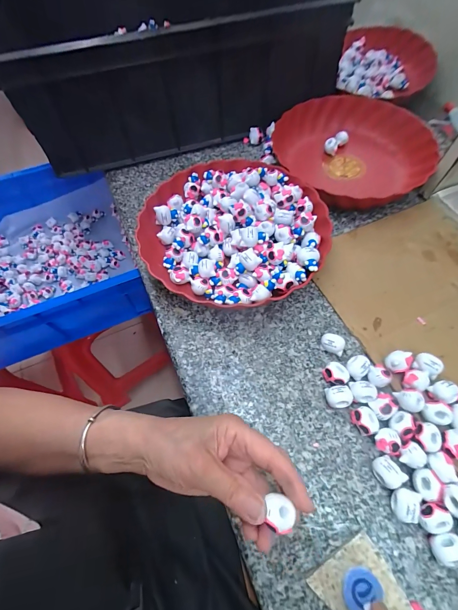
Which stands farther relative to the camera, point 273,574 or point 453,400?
point 453,400

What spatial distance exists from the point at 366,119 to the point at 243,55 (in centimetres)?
23.1

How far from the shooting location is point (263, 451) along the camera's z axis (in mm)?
223

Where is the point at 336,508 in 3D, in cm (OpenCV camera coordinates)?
(9.9, 18.7, 26.6)

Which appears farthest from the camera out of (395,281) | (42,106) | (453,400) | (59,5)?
(59,5)

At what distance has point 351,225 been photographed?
0.427m

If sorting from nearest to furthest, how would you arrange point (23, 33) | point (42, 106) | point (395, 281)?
point (395, 281)
point (42, 106)
point (23, 33)

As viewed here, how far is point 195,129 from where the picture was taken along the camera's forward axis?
22.25 inches

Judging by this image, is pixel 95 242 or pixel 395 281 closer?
pixel 395 281

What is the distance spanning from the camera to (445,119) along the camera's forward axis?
0.546 meters

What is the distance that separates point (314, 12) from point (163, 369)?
2.755 feet

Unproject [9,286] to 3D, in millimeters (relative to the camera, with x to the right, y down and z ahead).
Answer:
(-512, -44, 674)

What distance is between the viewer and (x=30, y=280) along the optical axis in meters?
0.682

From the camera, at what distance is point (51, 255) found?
720 millimetres

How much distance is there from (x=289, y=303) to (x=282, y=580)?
0.267 meters

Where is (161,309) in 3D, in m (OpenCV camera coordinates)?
(-0.087, 0.005, 0.372)

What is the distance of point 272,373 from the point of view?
32.8 cm

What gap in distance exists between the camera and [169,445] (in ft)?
0.720

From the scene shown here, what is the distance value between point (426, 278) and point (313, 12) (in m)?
0.395

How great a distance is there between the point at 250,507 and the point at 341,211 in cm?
39.9

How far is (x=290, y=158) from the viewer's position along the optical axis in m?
0.503

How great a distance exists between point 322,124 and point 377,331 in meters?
0.385

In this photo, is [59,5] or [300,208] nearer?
[300,208]
